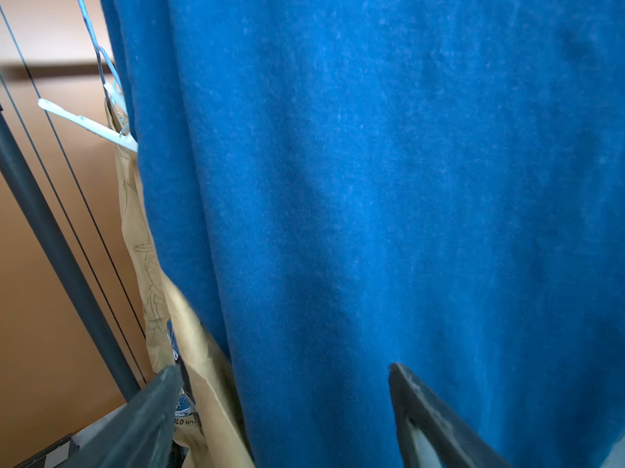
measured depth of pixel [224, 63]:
4 inches
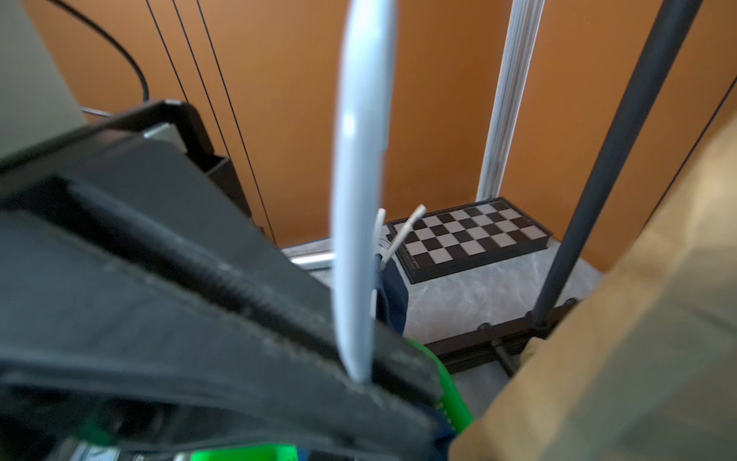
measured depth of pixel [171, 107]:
3 inches
